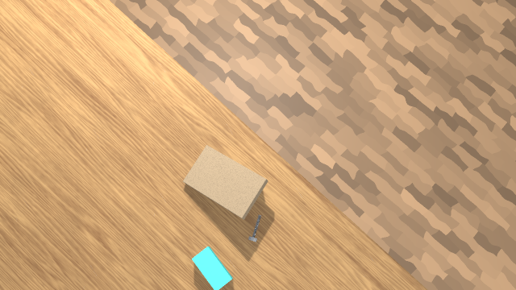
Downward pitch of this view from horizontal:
80 degrees
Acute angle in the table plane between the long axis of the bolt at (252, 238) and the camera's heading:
16 degrees
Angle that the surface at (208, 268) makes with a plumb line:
90 degrees
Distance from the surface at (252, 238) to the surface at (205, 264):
3.5 inches
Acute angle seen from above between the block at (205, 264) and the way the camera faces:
38 degrees
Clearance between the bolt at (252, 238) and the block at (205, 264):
2.4 inches
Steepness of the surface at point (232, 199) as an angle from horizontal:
18 degrees
